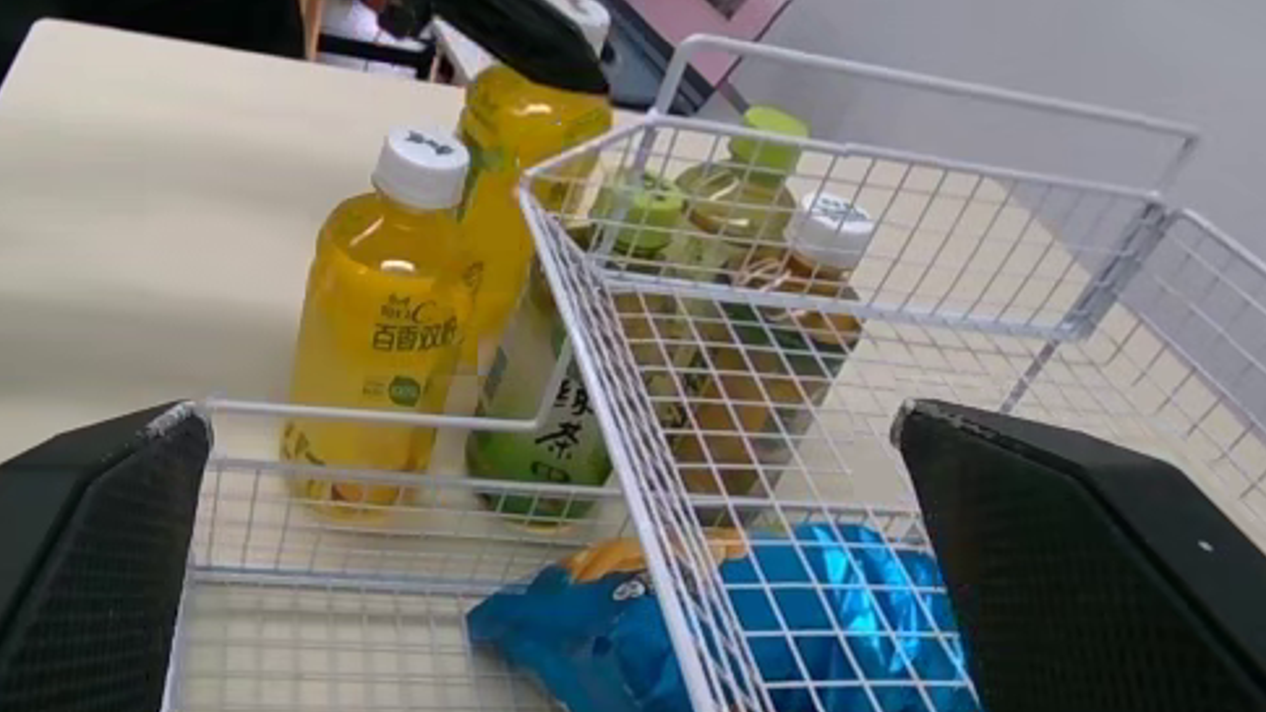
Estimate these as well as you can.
Q1. With pixel columns counted from the left edge, is the centre column minus the yellow bottle at (387,301)'s column positive or negative?
A) negative B) positive
A1. B

Q2. Which is safer from a crop that removes the bottom part of the photo, the yellow bottle at (387,301) or the white cap at (421,165)?
A) the white cap B) the yellow bottle
A2. A

